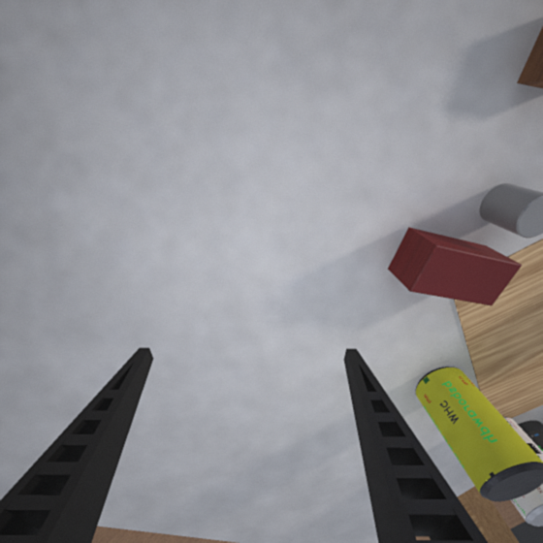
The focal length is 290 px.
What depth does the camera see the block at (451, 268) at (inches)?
9.3 in
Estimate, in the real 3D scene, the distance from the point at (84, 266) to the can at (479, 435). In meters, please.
0.408 m
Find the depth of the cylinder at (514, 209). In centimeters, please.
22.9 cm
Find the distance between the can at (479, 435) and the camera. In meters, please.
0.293 m
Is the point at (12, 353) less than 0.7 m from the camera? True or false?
True
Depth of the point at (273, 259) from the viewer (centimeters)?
26.1 cm
